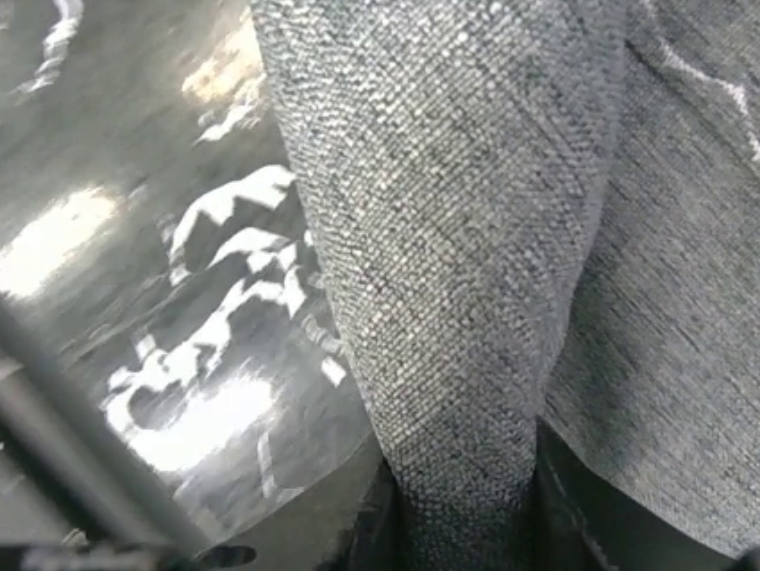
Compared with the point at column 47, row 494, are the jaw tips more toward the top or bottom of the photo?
top
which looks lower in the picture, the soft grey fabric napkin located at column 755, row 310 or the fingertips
the fingertips
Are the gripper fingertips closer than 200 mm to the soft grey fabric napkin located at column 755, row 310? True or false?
true
